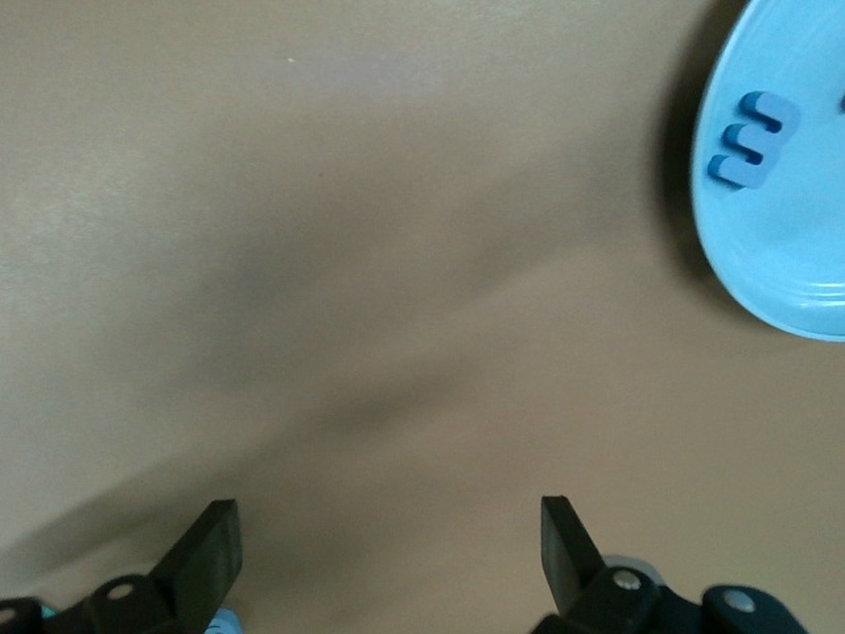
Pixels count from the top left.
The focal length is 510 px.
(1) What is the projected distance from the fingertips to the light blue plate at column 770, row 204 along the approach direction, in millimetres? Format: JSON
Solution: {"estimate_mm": 82}
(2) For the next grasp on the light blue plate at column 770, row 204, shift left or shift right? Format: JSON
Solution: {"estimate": "right"}
